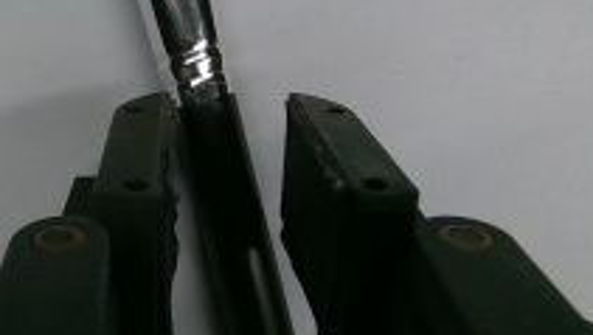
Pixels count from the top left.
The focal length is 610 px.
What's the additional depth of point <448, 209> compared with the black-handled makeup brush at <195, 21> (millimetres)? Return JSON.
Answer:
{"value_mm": 36}
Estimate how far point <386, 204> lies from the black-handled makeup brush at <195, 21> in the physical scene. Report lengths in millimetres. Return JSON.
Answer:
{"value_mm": 43}
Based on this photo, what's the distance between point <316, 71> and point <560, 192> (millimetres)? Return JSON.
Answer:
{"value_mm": 60}
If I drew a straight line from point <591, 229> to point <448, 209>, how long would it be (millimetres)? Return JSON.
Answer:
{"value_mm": 35}
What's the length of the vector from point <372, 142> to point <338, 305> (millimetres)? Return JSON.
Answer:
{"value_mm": 22}
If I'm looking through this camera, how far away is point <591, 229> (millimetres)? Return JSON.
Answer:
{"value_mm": 143}
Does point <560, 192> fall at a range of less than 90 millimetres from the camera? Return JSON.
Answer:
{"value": false}
